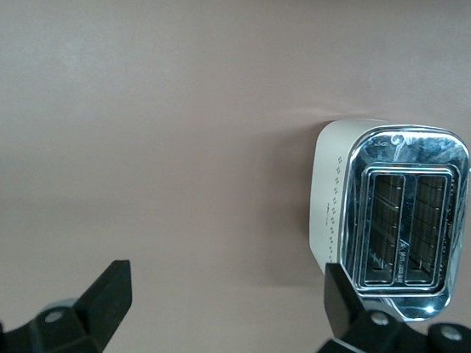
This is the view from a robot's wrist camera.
How far is the cream toaster at (403, 216) from the end of the gripper fingers? Answer: 30.7 cm
